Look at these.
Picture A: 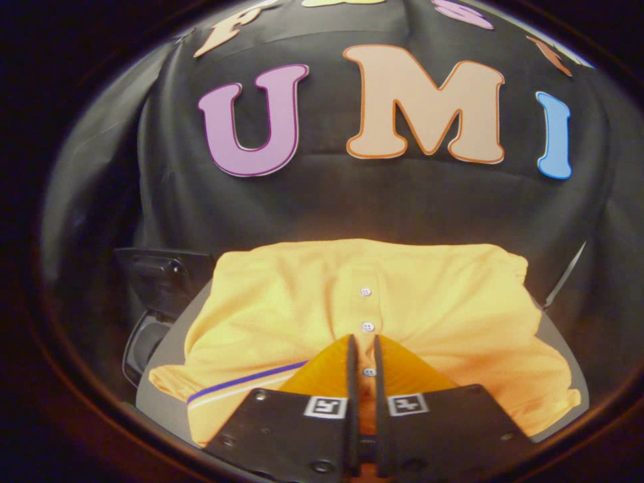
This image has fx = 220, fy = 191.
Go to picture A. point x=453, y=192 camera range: 39 centimeters.
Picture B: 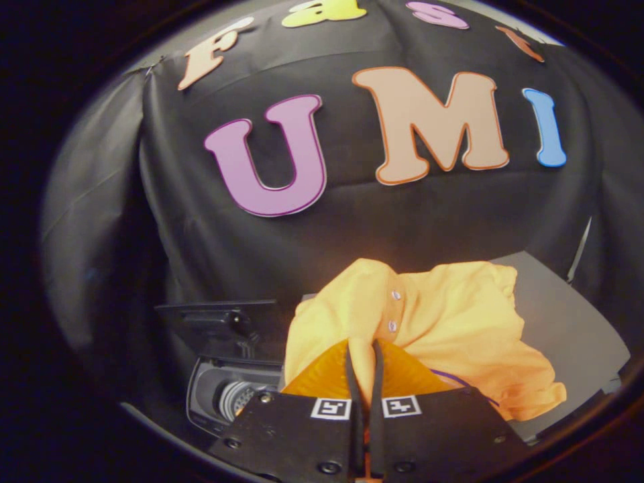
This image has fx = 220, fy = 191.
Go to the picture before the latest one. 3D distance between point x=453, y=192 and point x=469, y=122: 18 centimeters.
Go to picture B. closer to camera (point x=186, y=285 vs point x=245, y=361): Point x=245, y=361.
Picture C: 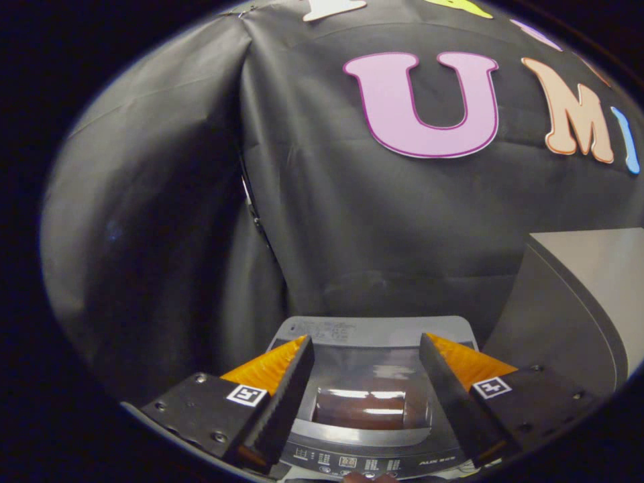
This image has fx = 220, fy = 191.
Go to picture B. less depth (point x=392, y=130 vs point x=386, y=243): Point x=392, y=130.
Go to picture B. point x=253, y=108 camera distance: 38 centimeters.
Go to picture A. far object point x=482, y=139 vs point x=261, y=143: Point x=261, y=143.
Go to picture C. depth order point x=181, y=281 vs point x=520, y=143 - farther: Point x=181, y=281.
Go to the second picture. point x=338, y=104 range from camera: 36 centimeters.
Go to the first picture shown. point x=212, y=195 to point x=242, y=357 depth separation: 41 centimeters.
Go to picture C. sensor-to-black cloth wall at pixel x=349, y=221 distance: 31 centimeters.
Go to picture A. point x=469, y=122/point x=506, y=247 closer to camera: Point x=469, y=122.
